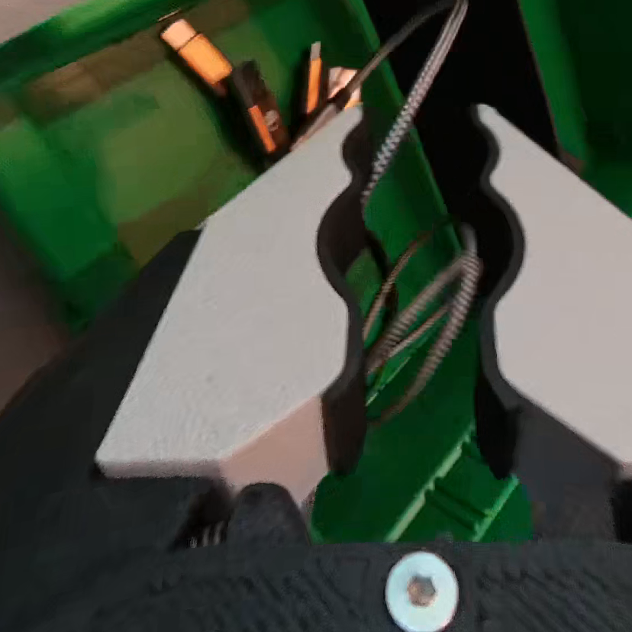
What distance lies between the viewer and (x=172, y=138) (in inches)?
8.22

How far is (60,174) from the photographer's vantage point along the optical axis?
0.151 m

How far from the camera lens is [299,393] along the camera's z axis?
7.5 centimetres

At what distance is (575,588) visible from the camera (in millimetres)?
54

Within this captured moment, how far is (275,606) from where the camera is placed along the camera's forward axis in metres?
0.057

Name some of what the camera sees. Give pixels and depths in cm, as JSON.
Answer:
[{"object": "green bin", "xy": [601, 3], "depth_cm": 27.8}]
